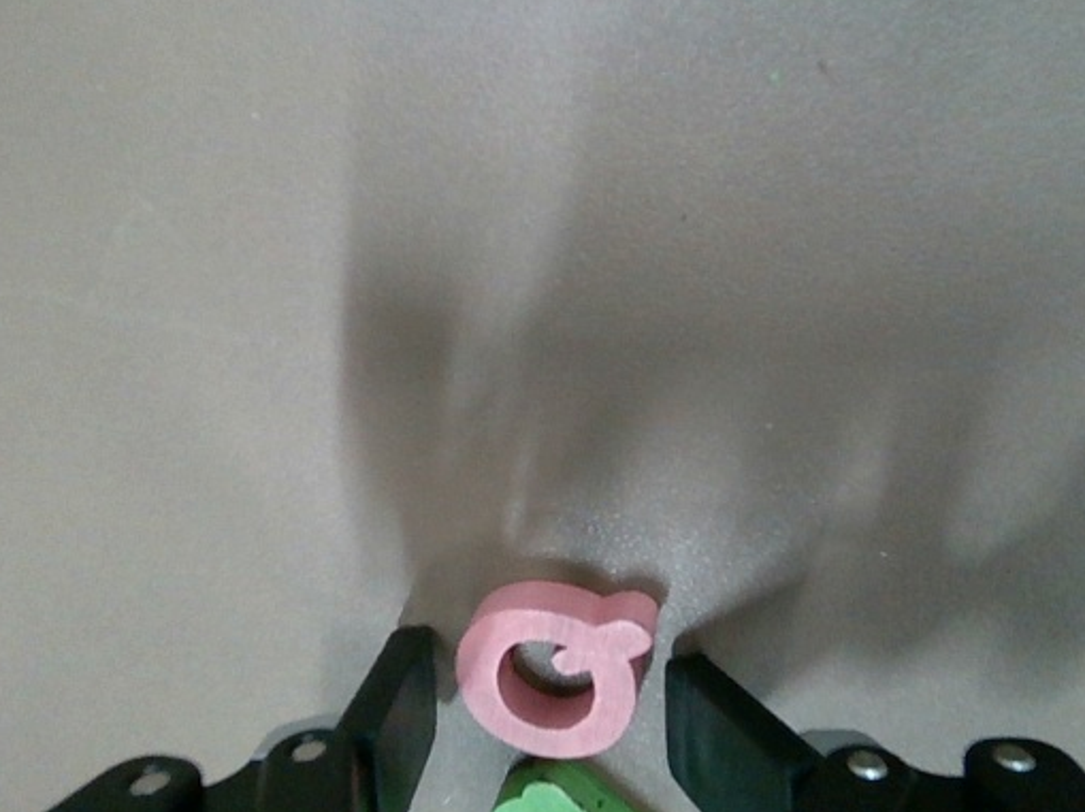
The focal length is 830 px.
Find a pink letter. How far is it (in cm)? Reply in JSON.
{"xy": [600, 636], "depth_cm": 13.3}
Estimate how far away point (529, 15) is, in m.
0.112
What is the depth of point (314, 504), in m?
0.147
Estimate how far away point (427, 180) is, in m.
0.123
